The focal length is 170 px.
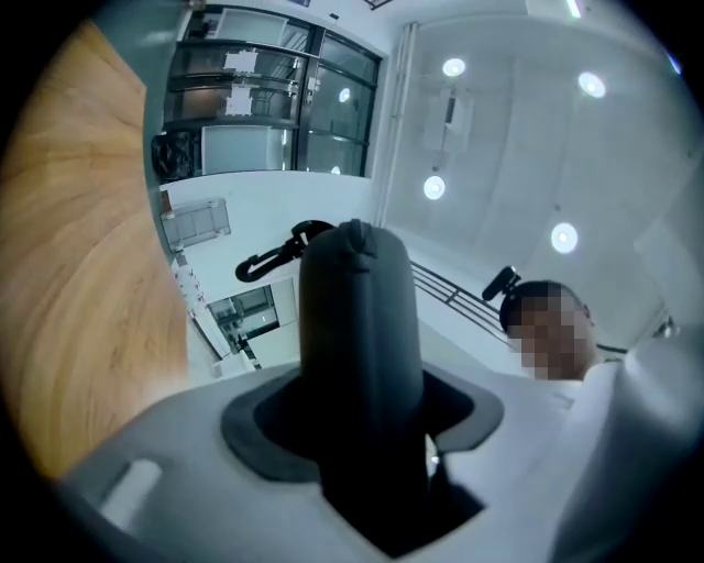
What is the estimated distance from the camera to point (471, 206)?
3306mm

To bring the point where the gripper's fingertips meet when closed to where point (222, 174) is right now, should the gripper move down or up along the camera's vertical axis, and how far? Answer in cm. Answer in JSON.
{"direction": "up", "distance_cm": 168.8}

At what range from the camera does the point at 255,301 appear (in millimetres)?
3729

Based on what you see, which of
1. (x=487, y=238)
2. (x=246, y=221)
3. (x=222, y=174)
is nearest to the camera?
(x=222, y=174)

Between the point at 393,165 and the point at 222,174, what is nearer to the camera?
the point at 222,174

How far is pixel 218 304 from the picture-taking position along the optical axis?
3.085 m

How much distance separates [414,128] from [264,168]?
12.082 ft

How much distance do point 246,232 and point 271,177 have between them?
1.058 m

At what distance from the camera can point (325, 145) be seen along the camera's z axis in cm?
297.4

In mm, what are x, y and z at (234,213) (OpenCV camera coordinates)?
(-2086, -1087, 2280)

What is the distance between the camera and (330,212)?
352.8 cm

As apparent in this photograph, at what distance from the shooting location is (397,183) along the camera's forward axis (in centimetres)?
411.7

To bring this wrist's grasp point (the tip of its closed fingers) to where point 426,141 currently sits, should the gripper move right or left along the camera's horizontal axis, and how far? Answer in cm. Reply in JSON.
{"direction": "right", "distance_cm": 158.6}

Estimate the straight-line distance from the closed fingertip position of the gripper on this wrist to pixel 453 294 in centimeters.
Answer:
246.8

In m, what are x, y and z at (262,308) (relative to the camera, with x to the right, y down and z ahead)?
(-2.535, 0.775, 3.915)

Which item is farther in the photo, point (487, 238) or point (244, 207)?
point (487, 238)

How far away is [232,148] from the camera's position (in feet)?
6.437

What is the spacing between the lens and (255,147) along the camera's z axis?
7.224 ft

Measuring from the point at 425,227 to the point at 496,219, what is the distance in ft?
5.988

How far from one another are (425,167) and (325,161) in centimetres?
246.4

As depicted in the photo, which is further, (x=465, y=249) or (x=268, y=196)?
(x=465, y=249)

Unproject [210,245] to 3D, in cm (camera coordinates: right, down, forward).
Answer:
(-249.1, -55.3, 219.2)

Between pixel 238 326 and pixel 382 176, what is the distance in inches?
209.95

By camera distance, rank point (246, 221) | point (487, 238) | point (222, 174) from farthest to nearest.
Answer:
point (487, 238), point (246, 221), point (222, 174)

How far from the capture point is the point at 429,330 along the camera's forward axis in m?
1.474

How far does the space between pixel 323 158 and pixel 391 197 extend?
6.611 feet

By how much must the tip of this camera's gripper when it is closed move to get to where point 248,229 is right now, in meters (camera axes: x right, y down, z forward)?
(-1.984, -0.932, 2.434)
